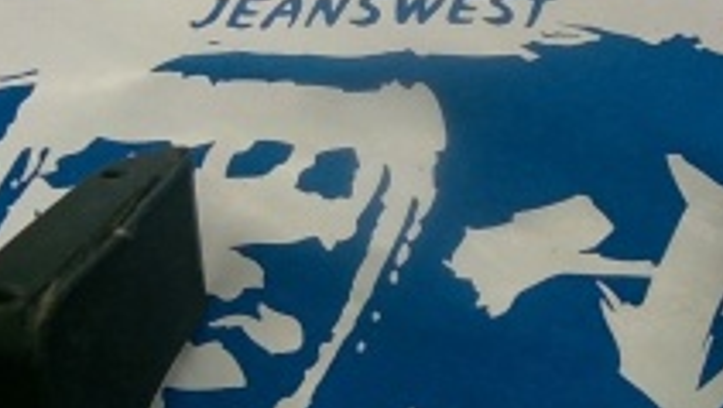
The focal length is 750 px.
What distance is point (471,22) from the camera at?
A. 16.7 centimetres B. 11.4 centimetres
B
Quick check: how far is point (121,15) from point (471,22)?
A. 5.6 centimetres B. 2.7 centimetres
A
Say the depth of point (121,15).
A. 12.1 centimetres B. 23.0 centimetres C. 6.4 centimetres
A
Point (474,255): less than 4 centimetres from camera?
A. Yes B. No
B
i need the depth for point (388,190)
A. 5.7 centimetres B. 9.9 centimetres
B
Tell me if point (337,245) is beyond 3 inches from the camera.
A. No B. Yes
B
